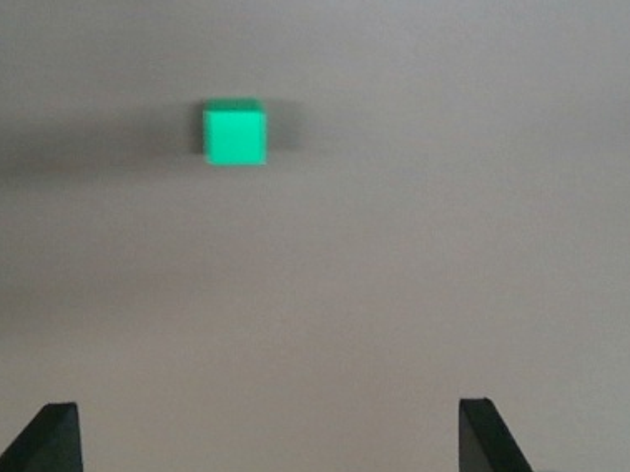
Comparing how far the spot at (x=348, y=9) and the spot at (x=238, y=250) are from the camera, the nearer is the spot at (x=348, y=9).
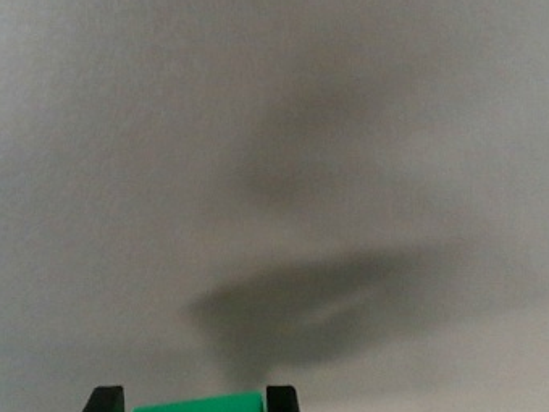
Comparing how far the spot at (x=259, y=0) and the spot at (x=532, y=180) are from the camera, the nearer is the spot at (x=259, y=0).
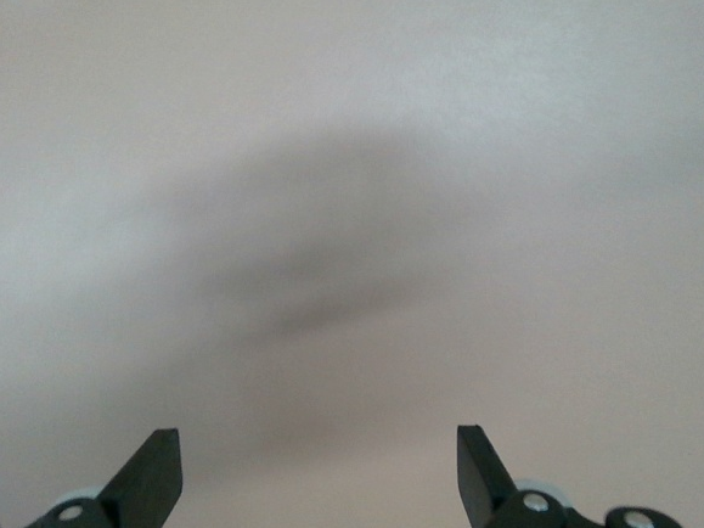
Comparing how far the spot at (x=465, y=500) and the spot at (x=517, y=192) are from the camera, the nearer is the spot at (x=465, y=500).
